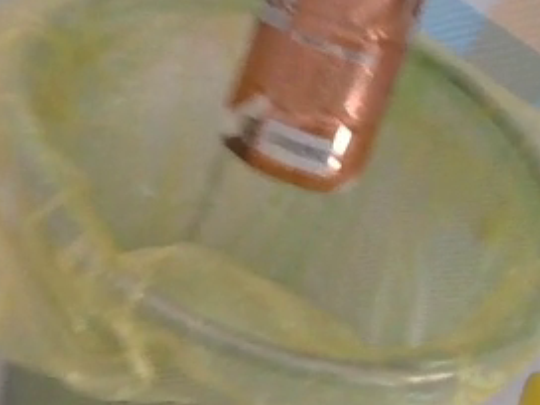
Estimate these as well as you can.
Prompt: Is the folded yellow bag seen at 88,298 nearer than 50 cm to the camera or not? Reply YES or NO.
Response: YES

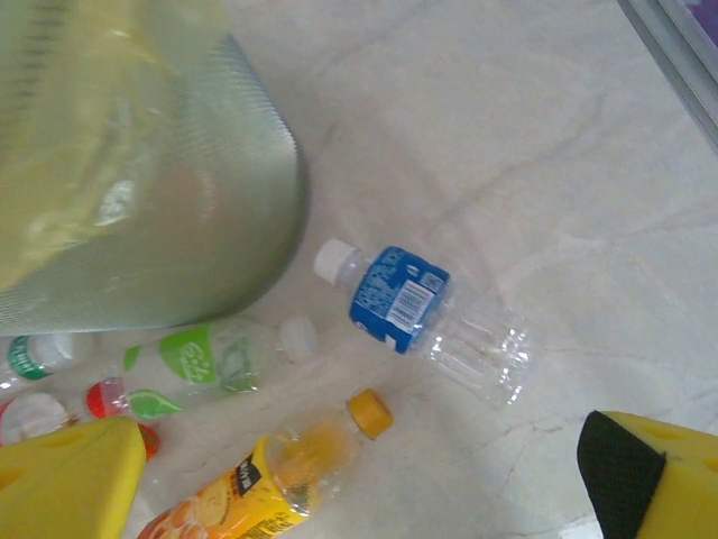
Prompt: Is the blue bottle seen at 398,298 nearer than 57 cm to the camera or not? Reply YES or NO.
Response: YES

